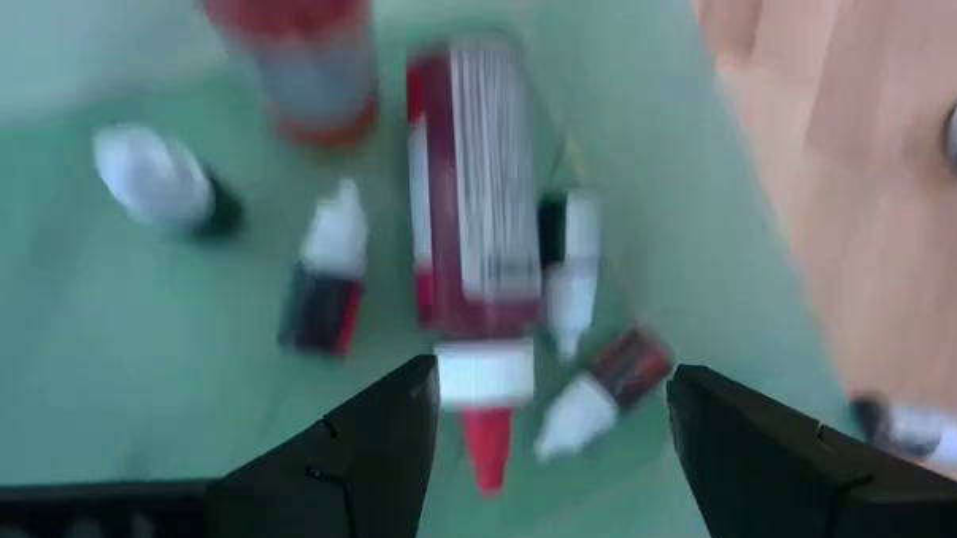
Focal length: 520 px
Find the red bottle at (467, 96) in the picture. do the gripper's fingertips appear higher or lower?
Lower
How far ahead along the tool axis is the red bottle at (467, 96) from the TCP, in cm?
4.4 cm
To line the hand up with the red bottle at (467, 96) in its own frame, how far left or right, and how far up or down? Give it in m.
Left by 0.022 m, up by 0.057 m
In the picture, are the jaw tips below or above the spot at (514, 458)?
Above
